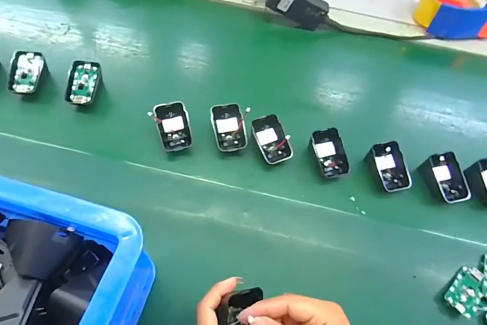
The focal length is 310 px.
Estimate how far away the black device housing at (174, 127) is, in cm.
44.2
